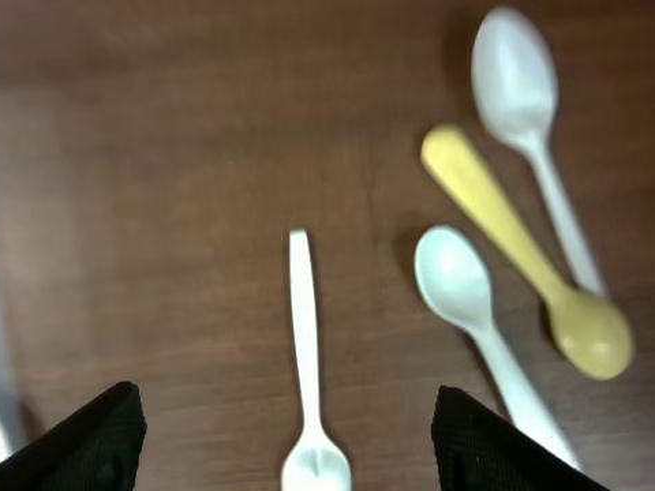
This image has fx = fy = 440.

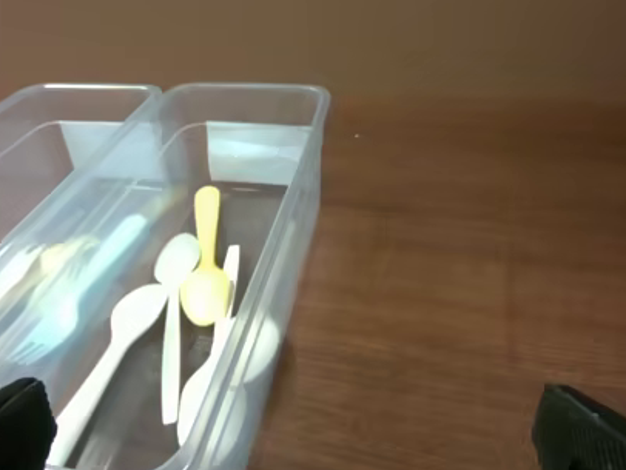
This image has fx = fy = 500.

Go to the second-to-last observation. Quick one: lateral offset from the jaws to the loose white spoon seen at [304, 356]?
Right: 9 millimetres
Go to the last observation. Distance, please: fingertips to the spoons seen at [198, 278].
~254 millimetres
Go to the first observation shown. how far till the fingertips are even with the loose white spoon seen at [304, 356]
~110 millimetres
